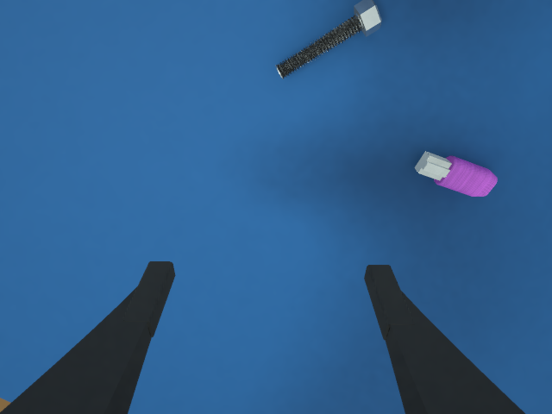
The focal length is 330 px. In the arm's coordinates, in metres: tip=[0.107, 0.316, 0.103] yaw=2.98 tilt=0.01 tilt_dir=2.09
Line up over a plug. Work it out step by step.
Plug: at (457, 174)
Spot straight below the gripper: (270, 155)
Gap right in the image ≈ 0.106 m
Gap up in the image ≈ -0.005 m
Image right, in the arm's axes = (cos(yaw), sin(yaw)) = (cos(2.98), sin(2.98)) = (-0.987, 0.161)
Image up, in the arm's axes = (-sin(yaw), cos(yaw)) = (-0.161, -0.987)
Move = gap right × image right + gap up × image up = 0.106 × (-0.987, 0.161) + (-0.005) × (-0.161, -0.987) = (-0.104, 0.022) m
Goal = tip + move = (0.107, 0.316) + (-0.104, 0.022) = (0.003, 0.338) m
Distance to move = √((-0.104)² + 0.022²) = 0.106 m
Lined up before the move (within 0.02 m)? 0.106 ≥ 0.02, so no
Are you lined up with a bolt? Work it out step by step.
Bolt: at (357, 22)
Spot straight below the gripper: (270, 155)
Gap right in the image ≈ 0.038 m
Gap up in the image ≈ 0.069 m
Image right, in the arm's axes = (cos(yaw), sin(yaw)) = (cos(2.98), sin(2.98)) = (-0.987, 0.161)
Image up, in the arm's axes = (-sin(yaw), cos(yaw)) = (-0.161, -0.987)
Move = gap right × image right + gap up × image up = 0.038 × (-0.987, 0.161) + 0.069 × (-0.161, -0.987) = (-0.049, -0.062) m
Goal = tip + move = (0.107, 0.316) + (-0.049, -0.062) = (0.058, 0.254) m
Distance to move = √((-0.049)² + (-0.062)²) = 0.079 m
Lined up (within 0.02 m)? 0.079 ≥ 0.02, so no
